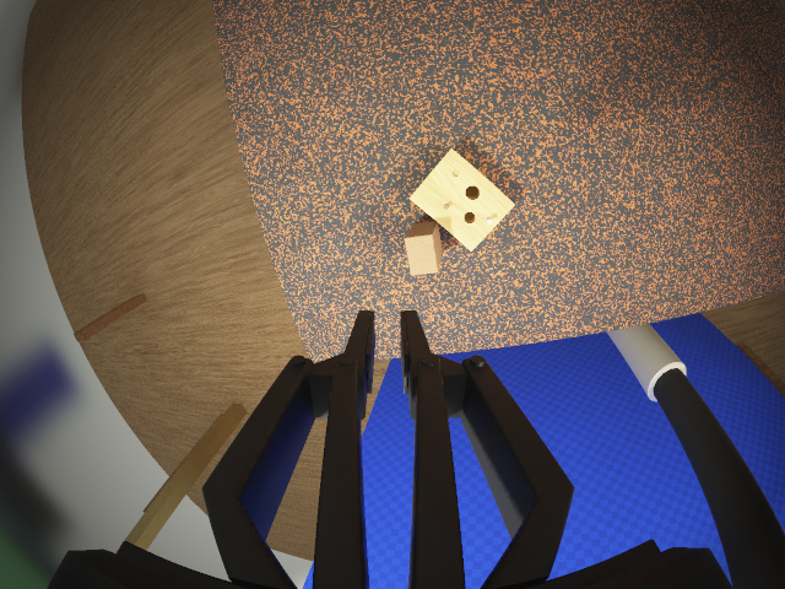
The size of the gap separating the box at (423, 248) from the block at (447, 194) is 0.5 centimeters.
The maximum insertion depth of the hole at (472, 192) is 2.9 centimeters.
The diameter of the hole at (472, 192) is 1.6 centimeters.
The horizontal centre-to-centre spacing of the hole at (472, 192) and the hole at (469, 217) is 2.9 centimeters.
